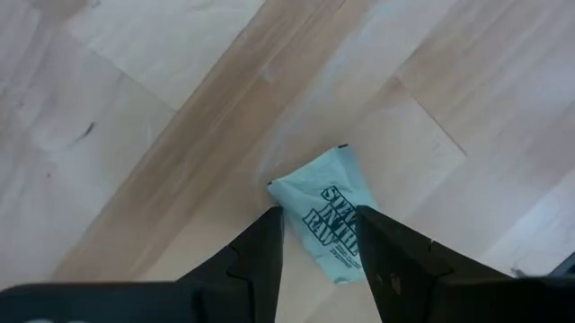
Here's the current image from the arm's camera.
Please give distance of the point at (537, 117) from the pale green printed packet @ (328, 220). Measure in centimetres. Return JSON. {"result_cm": 9.6}
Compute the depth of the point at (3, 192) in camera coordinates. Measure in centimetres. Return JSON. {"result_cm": 9.1}
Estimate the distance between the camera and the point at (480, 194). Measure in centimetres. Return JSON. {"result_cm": 12.5}
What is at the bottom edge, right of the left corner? It is a black gripper with two fingers pointing up into the picture.
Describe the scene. A small pale green packet with dark printing lies on a light wooden surface made of planks. The black fingers of a gripper reach in from the bottom of the picture, close to the packet. Another dark object is partly visible at the lower right edge.
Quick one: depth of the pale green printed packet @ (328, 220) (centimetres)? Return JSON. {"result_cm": 11.1}
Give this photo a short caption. Gripper reaching for a small packet on wood
